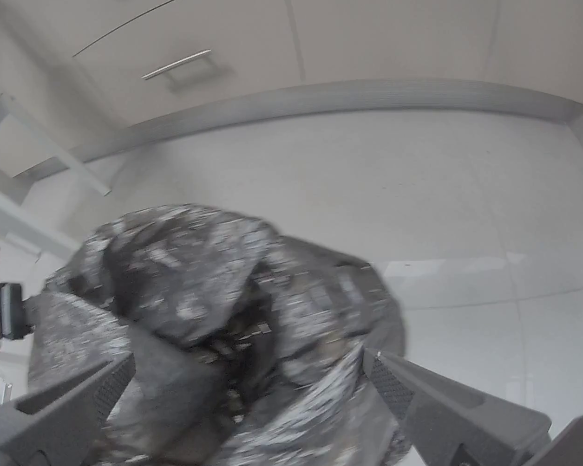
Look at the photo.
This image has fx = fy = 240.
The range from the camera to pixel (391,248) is 38 cm.
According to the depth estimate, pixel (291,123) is 55 cm from the camera.
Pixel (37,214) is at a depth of 59 cm.
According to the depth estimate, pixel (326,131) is 52 cm from the camera.
